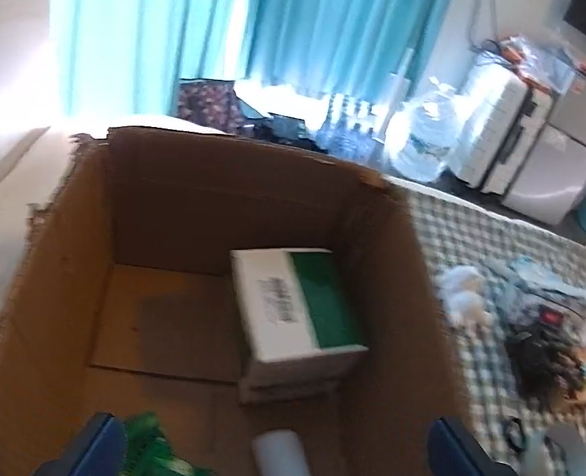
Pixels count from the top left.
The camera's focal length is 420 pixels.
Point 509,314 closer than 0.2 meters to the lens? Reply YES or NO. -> NO
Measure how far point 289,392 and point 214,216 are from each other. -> 0.143 meters
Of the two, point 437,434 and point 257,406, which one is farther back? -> point 257,406
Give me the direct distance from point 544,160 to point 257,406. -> 1.912 meters
